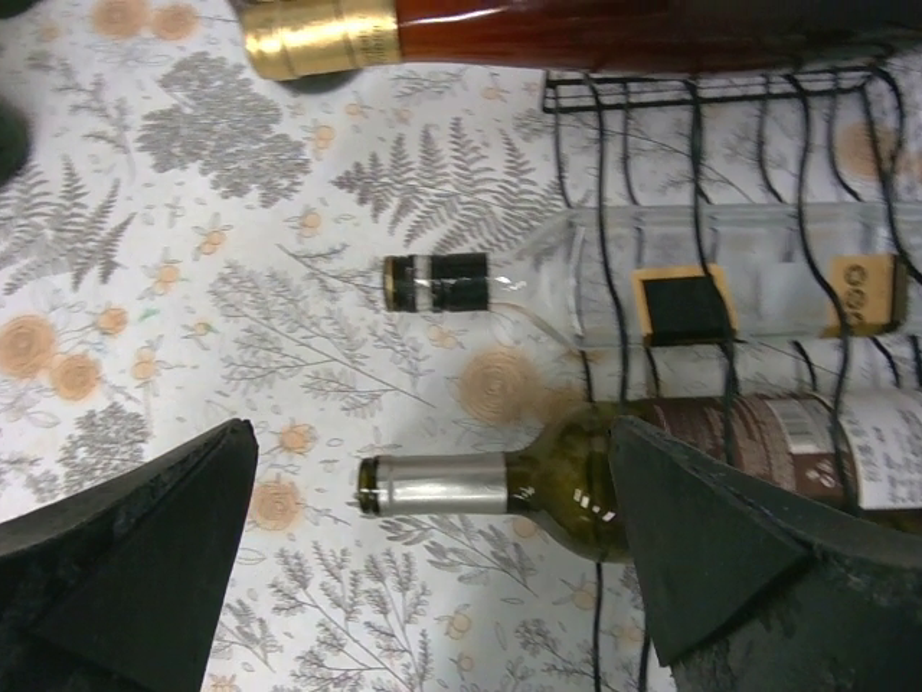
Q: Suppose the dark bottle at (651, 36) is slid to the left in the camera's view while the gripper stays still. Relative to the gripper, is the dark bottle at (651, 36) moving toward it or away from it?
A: toward it
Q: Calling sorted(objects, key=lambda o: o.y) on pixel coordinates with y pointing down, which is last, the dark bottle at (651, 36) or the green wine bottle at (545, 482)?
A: the green wine bottle
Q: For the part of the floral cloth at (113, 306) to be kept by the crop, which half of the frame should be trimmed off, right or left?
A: right
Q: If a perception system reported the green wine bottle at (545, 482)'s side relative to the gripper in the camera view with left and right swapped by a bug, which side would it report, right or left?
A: left
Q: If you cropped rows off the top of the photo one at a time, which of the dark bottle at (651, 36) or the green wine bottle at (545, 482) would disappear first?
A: the dark bottle
